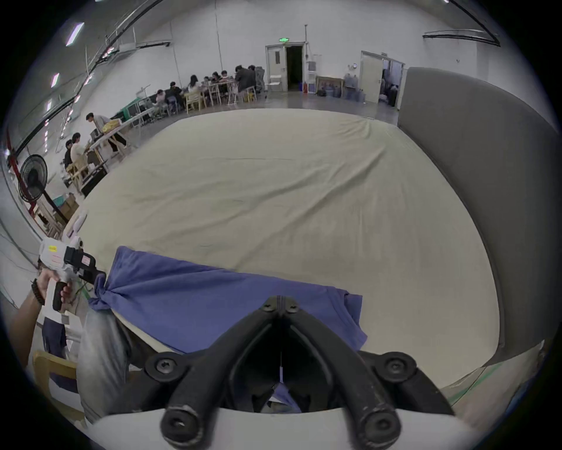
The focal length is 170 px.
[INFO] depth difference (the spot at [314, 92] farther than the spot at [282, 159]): 167.6 inches
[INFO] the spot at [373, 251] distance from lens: 11.6 inches
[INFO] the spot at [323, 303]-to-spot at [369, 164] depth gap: 10.5 inches
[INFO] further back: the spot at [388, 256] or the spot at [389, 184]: The spot at [389, 184]
